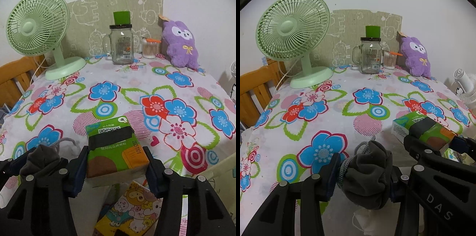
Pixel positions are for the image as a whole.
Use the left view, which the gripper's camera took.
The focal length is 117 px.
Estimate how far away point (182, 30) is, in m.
0.285
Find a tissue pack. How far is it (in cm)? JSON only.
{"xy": [116, 151], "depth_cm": 9.6}
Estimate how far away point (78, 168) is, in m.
0.080
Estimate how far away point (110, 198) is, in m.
0.122
